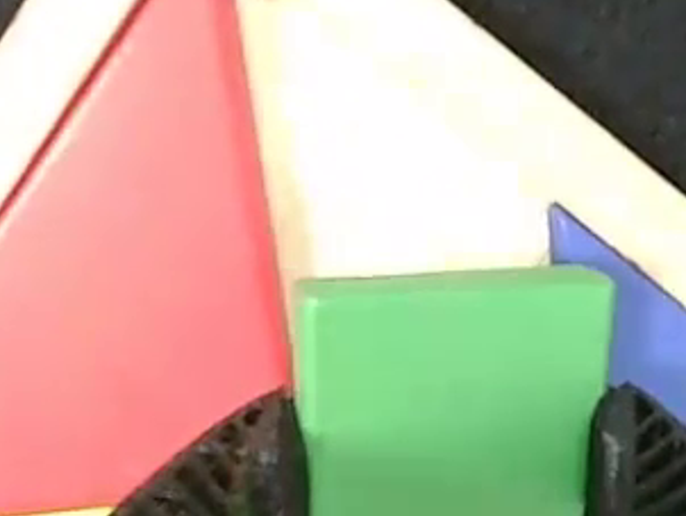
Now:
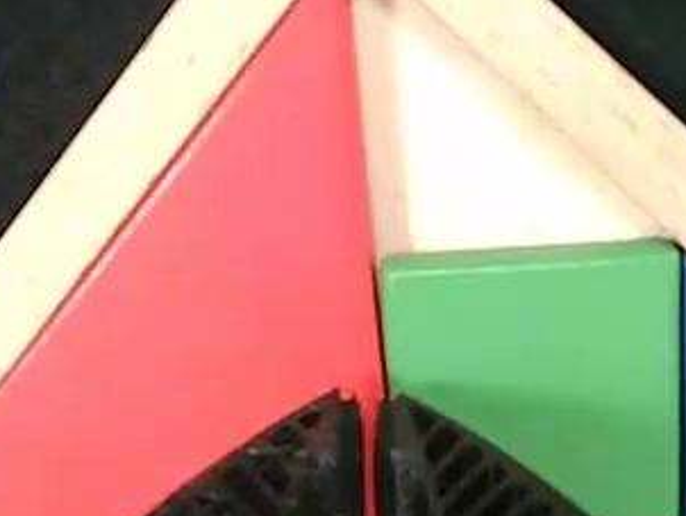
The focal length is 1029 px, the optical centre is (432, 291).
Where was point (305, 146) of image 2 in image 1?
[178, 115]
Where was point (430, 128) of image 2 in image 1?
[303, 93]
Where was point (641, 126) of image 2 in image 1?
[506, 81]
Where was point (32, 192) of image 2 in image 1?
out of view
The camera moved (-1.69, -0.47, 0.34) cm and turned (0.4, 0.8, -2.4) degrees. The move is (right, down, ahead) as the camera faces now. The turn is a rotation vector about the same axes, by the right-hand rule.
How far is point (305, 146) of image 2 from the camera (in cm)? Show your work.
Same point in image 1: (178, 115)
Lens distortion: small
With the camera's turn undone = (178, 115) rotated by (-0.4, -0.8, 2.4) degrees = (170, 111)
Shift in x = 170 - 305 = -135 px
Pixels from centre = 170 - 432 = -262 px
Depth = (focal length * move right - pixels from centre * move ahead) / shift = (1029 * (-1.69) - (-262) * 0.34) / (-135) = (-1739.01 - (-89.08)) / (-135) = -1649.93 / (-135) = 12.2 cm
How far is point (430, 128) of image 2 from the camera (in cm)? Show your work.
Same point in image 1: (303, 93)
Lens distortion: small
With the camera's turn undone = (303, 93) rotated by (-0.4, -0.8, 2.4) degrees = (297, 95)
Shift in x = 297 - 430 = -133 px
Pixels from centre = 297 - 432 = -135 px
Depth = (focal length * move right - pixels from centre * move ahead) / shift = (1029 * (-1.69) - (-135) * 0.34) / (-133) = (-1739.01 - (-45.9)) / (-133) = -1693.11 / (-133) = 12.7 cm
